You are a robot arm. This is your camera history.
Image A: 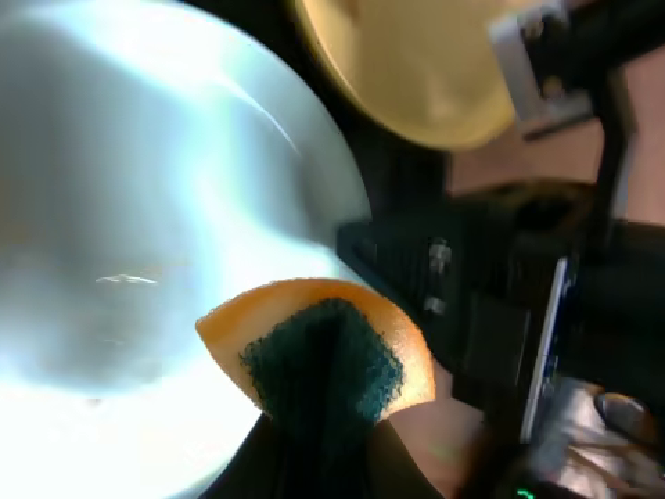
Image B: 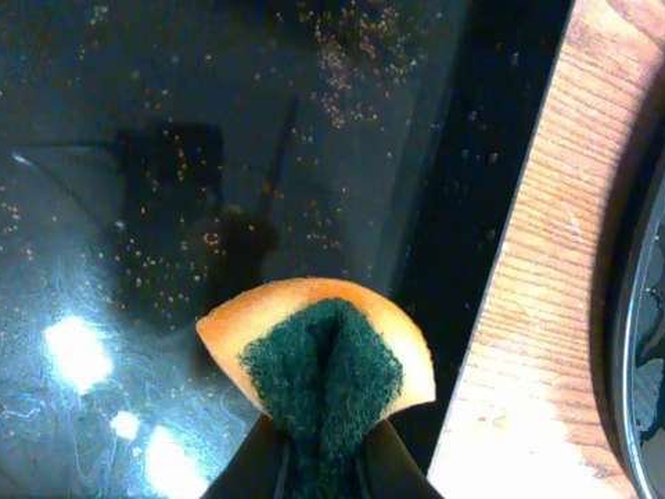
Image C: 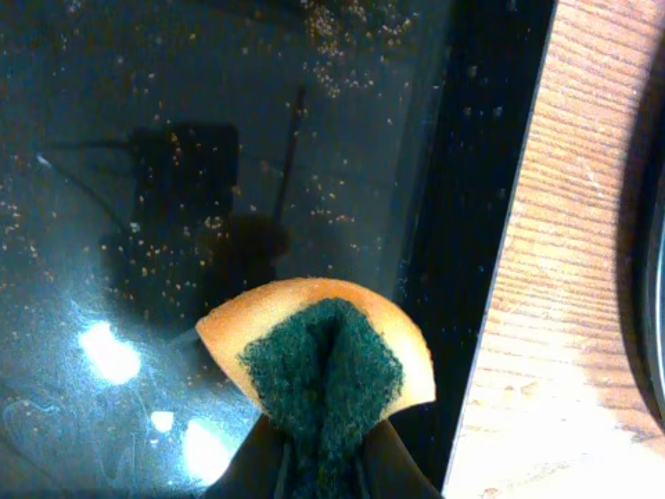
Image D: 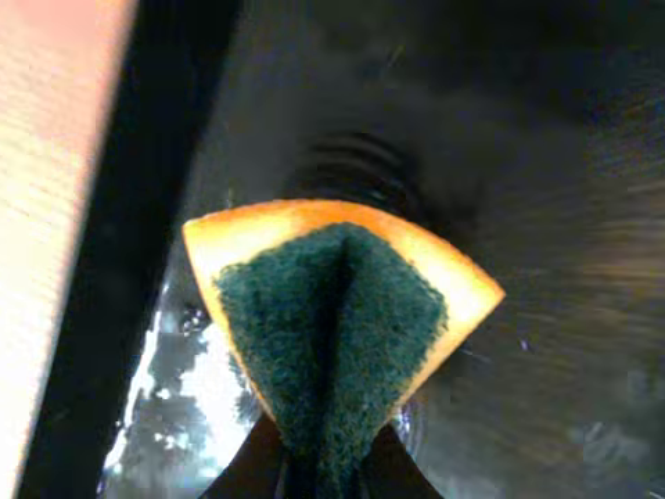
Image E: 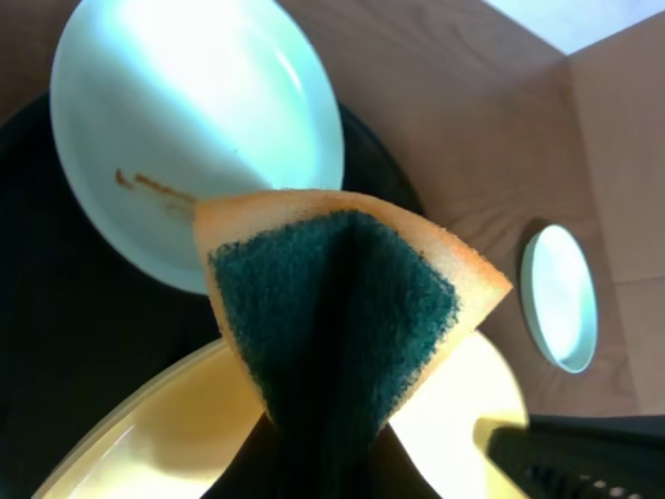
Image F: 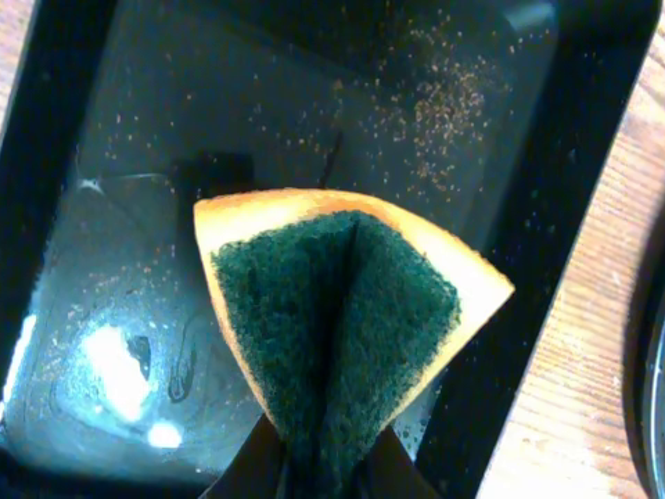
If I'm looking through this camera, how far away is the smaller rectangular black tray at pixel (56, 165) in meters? 0.15 m.
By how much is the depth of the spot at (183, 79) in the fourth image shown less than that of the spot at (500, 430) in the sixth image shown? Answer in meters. 0.05 m.
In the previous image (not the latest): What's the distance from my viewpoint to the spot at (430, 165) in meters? 0.45 m.
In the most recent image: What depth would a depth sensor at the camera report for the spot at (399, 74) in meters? 0.18 m.
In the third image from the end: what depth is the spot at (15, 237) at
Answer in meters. 0.15 m.
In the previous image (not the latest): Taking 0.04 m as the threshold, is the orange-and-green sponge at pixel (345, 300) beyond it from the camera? Yes.
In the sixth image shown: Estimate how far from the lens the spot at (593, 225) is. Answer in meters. 0.22 m.
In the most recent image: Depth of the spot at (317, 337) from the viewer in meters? 0.07 m.
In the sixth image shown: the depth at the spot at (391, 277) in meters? 0.07 m.
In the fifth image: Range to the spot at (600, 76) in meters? 0.76 m.
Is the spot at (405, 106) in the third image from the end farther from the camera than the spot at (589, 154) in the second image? No.
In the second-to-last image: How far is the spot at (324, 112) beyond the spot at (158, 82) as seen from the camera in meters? 0.06 m.
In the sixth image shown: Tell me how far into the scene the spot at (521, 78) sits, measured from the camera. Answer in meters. 0.20 m.
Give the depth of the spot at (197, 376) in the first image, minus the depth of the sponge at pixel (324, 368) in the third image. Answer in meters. 0.09 m.
